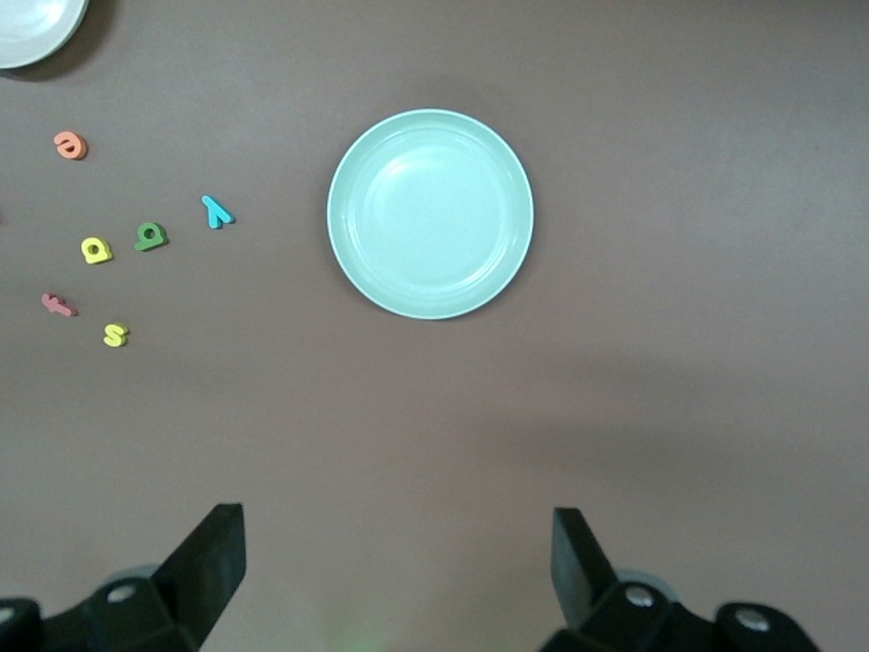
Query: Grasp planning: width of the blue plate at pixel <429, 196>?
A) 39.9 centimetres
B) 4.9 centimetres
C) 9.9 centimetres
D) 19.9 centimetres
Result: D) 19.9 centimetres
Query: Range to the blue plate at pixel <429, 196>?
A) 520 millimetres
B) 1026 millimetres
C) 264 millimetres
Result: A) 520 millimetres
